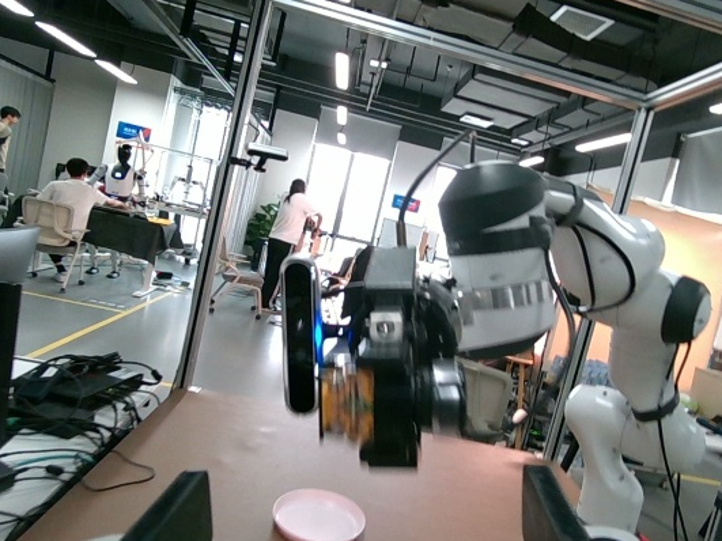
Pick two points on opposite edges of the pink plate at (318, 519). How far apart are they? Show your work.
Actual span ≈ 18.2 cm
Opposite edges: (272, 510), (363, 528)
Apparent span = sqrt((363 - 272)^2 + (528 - 510)^2) = 93 px
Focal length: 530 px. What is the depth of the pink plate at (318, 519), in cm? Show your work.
Depth = focal length * actual span / apparent span = 530 * 18.2 / 93 = 103.7 cm
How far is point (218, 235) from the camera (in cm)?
154.2
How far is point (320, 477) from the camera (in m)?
1.24
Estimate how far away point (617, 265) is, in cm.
67.0
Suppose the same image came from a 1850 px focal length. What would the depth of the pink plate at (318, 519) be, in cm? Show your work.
Depth = focal length * actual span / apparent span = 1850 * 18.2 / 93 = 362.0 cm
